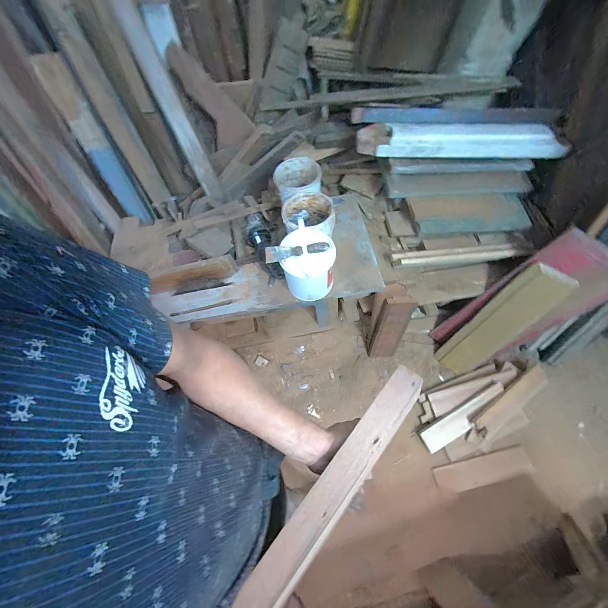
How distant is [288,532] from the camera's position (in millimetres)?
386

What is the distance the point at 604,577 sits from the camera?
81.0cm

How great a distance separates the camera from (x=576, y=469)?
1.245m

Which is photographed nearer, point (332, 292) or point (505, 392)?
point (332, 292)

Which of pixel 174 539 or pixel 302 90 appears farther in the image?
pixel 302 90

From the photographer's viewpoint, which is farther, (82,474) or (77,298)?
(77,298)

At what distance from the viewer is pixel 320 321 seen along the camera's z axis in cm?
146.5

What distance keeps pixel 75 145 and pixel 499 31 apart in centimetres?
166.5

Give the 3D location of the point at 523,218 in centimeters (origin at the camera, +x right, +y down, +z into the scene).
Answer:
(98.8, -38.4, 123.0)

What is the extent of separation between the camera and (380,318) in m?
1.195

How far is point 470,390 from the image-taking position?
129.3 centimetres

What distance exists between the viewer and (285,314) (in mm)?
1454

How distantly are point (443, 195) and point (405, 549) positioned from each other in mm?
1551

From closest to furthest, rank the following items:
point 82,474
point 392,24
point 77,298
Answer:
point 82,474, point 77,298, point 392,24

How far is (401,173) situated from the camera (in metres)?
1.113

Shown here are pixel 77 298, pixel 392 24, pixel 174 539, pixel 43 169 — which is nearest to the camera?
pixel 77 298

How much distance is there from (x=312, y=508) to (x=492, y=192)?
4.742ft

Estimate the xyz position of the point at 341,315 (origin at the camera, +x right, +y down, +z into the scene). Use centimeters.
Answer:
(19.7, 5.9, 143.3)

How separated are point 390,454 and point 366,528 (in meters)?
0.331

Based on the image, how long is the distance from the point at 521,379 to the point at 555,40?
1331 millimetres

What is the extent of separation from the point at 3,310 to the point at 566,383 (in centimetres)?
200.3

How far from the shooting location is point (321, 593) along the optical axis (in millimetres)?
1117

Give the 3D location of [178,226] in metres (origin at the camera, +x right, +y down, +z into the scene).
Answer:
(-0.526, -0.327, 1.146)
